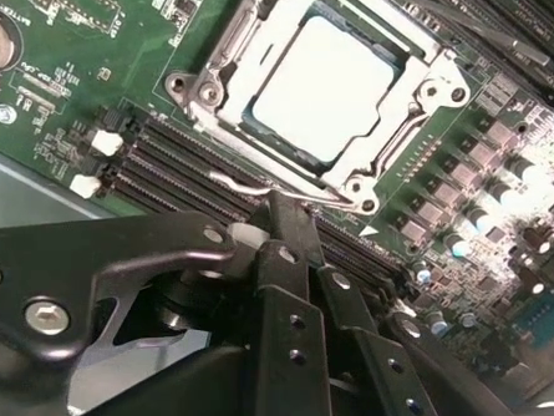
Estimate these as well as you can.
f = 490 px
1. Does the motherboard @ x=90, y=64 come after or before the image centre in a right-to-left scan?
After
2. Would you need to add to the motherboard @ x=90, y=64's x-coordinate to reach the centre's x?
Yes
